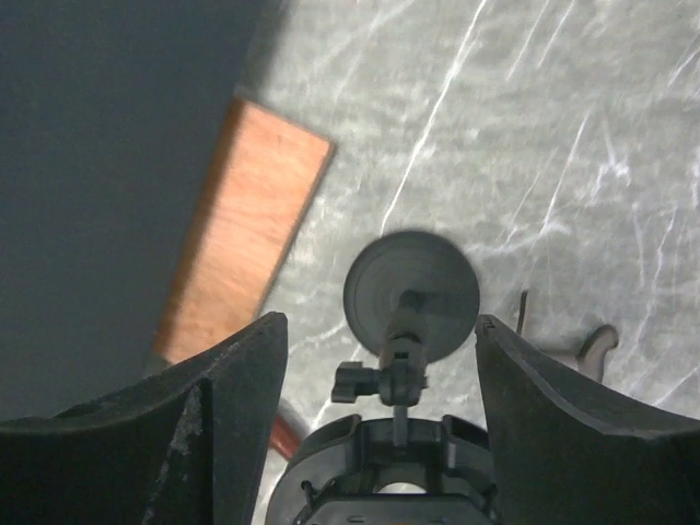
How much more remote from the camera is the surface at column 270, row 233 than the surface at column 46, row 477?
By about 333 mm.
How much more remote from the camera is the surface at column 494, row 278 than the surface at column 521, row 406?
By about 286 mm.
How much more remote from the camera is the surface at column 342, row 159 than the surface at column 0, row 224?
By about 104 mm.
